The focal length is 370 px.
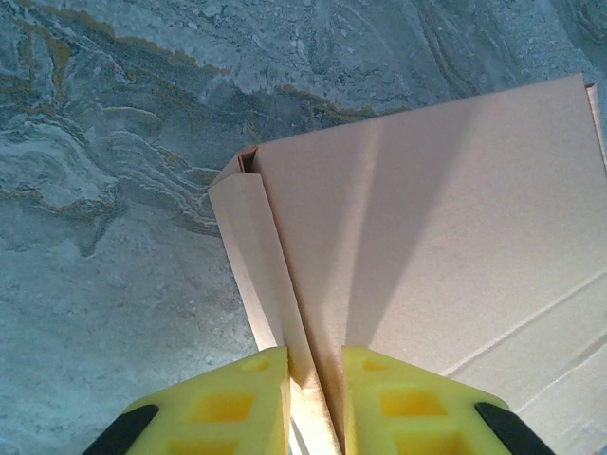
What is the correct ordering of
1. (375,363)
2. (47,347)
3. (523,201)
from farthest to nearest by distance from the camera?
1. (523,201)
2. (47,347)
3. (375,363)

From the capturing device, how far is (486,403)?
0.204 feet

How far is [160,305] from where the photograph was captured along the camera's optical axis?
0.113 meters

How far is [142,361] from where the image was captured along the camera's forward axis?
0.363 ft

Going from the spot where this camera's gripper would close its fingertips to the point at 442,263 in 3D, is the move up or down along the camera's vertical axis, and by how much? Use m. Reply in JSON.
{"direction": "up", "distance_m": 0.025}

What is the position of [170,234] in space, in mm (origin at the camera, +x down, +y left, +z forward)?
(2, 43, 115)

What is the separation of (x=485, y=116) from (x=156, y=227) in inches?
4.28

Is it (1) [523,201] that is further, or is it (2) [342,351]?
(1) [523,201]

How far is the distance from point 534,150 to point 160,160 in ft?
0.407

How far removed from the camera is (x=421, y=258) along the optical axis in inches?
4.08

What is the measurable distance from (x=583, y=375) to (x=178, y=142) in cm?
17.0

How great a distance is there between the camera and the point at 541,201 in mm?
127

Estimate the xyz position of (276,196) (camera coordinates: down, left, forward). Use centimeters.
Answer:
(-0.7, 0.7, 8.6)

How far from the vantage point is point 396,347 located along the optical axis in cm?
10.0

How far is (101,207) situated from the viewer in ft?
0.350

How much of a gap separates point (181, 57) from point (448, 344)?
120 mm

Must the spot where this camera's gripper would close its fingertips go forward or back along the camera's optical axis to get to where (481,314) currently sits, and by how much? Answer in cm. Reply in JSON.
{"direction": "forward", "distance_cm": 2.0}

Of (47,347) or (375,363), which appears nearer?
(375,363)

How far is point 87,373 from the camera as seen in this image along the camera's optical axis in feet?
0.341

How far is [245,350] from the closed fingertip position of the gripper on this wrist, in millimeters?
40

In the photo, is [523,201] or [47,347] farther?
[523,201]

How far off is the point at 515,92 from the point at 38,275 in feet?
0.514

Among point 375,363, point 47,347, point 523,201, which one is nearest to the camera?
point 375,363

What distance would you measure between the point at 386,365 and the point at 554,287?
3.43 inches

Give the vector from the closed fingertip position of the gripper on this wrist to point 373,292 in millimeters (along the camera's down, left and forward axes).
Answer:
(-18, -15, 3)

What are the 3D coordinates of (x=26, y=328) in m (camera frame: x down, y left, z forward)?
(0.027, 0.075, 0.098)

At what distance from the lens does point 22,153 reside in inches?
3.88
